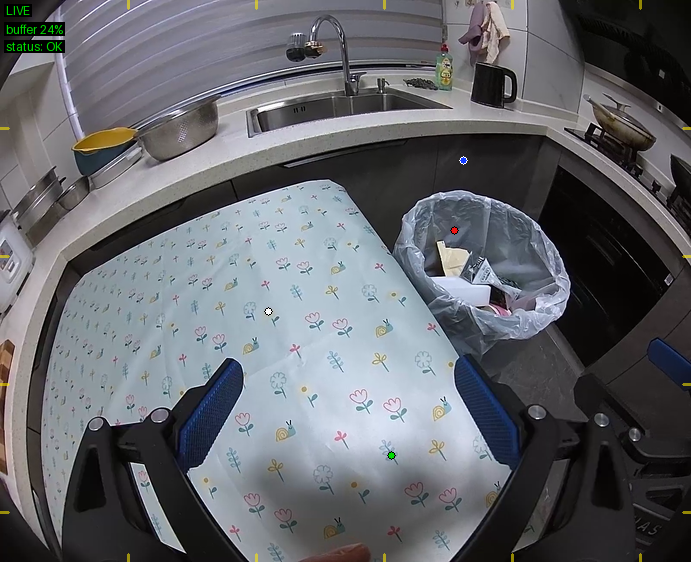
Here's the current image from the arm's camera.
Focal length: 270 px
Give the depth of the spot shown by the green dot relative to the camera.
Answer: 0.181 metres
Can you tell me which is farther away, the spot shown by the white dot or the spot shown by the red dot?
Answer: The spot shown by the red dot
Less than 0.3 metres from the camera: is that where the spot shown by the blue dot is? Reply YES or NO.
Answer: NO
